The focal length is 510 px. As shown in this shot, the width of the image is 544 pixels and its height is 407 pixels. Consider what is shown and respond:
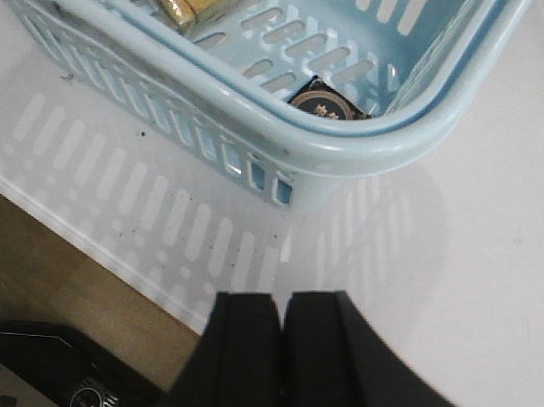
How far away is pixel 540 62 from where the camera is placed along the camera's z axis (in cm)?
43.4

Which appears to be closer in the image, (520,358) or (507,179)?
(520,358)

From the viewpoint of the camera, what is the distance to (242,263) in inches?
14.35

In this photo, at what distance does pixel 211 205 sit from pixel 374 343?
29.2 cm

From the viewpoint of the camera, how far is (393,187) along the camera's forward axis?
0.390 m

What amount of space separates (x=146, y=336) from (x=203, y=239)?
0.784m

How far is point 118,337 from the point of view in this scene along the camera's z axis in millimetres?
1075

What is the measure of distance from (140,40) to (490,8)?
0.475 ft

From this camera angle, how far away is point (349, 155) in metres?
0.190

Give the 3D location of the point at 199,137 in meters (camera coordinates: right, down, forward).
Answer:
(-0.046, -0.042, 0.328)

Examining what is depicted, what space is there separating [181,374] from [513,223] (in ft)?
1.174

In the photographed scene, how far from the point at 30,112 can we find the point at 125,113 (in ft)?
0.226

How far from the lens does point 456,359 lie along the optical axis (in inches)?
13.93

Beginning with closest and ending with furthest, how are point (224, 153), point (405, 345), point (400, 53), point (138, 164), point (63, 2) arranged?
point (63, 2) → point (224, 153) → point (405, 345) → point (138, 164) → point (400, 53)

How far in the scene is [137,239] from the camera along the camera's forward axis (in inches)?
14.36

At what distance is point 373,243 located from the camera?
376 millimetres

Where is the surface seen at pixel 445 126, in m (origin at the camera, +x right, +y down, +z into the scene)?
(0.067, -0.030, 0.198)

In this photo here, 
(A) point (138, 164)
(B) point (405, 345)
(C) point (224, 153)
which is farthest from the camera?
(A) point (138, 164)

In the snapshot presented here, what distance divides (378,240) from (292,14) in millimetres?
199

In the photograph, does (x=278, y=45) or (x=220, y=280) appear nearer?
(x=220, y=280)

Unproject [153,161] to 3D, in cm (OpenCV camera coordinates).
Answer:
(-8.8, -3.1, 38.3)

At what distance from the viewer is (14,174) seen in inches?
14.68

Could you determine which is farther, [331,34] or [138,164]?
[331,34]
